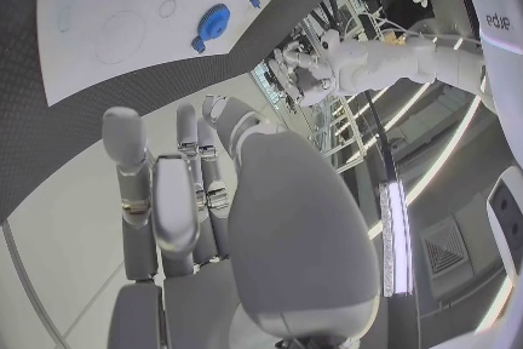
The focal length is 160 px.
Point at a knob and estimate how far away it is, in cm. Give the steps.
Position in the image: (214, 19)
Endpoints: (200, 37), (228, 9)
Size in the image = sqrt((228 - 200)**2 + (37 - 9)**2) = 40 px
Physical size ~ 6.0 cm
Depth = focal length * physical size / size in the image = 160 * 6.0 / 40 = 24.0 cm
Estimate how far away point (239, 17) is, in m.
0.292
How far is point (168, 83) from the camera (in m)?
0.306
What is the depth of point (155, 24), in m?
0.163
